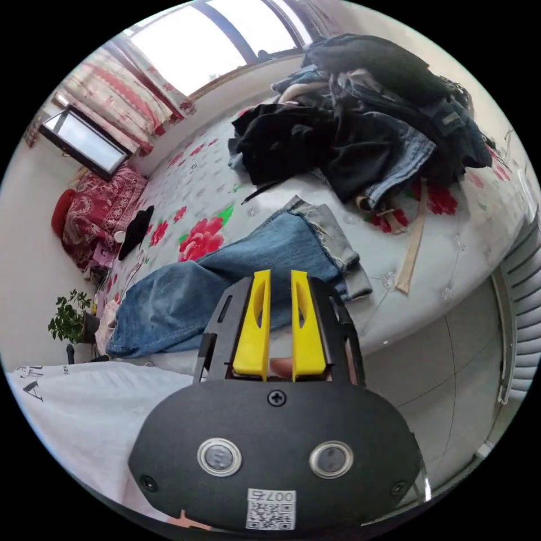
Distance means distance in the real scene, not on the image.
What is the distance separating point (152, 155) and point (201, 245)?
6.164ft

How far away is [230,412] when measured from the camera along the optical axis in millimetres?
41

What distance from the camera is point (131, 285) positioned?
61.6 cm

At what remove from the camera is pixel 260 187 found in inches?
16.77

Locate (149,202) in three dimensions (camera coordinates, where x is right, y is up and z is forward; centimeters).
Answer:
(-97.6, 59.7, 96.3)

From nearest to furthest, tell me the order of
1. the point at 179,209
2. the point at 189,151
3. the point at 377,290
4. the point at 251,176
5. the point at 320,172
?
the point at 377,290 < the point at 320,172 < the point at 251,176 < the point at 179,209 < the point at 189,151

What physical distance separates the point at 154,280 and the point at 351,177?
0.571m

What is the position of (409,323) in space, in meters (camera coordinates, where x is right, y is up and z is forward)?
(0.228, -0.076, 0.194)

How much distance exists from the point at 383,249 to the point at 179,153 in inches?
73.67

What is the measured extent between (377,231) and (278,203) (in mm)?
243

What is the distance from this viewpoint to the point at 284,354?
25.6 centimetres

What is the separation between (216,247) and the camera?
41.6 centimetres

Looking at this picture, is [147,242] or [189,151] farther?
[189,151]

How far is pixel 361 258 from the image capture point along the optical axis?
10.21 inches

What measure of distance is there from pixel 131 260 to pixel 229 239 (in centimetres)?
79.8

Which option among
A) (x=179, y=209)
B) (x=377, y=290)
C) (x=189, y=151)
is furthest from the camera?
(x=189, y=151)

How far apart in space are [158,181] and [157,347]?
4.701ft

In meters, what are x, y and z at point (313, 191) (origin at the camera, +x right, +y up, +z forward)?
(0.104, 0.209, 0.348)

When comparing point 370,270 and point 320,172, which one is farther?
point 320,172

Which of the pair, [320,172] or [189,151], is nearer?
[320,172]

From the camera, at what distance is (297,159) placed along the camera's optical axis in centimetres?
33.5

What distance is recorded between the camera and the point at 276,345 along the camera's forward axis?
0.876 ft

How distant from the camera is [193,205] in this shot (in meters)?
0.564
